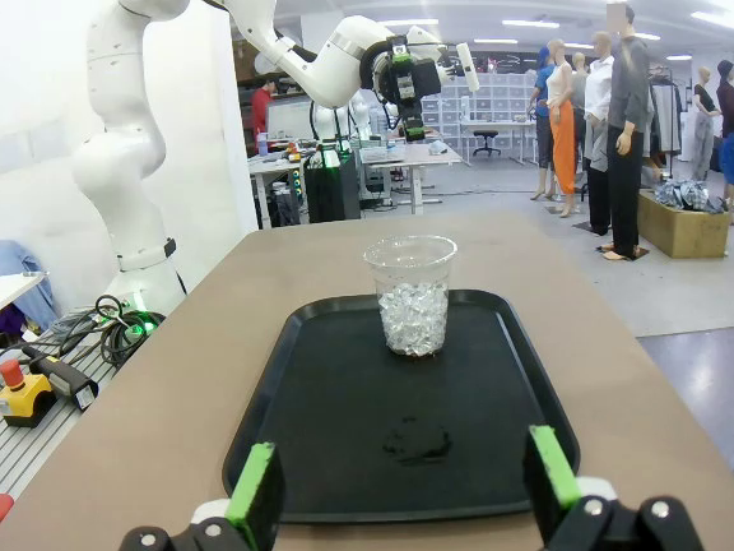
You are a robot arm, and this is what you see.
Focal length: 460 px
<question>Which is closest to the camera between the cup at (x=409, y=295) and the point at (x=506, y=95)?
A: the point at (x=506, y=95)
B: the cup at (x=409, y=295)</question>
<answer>B: the cup at (x=409, y=295)</answer>
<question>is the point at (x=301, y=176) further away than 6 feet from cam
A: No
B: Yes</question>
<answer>B: Yes</answer>
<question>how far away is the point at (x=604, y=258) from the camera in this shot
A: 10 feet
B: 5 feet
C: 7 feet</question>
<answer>A: 10 feet</answer>
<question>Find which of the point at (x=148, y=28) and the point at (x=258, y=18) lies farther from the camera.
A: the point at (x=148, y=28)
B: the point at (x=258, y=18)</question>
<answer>A: the point at (x=148, y=28)</answer>
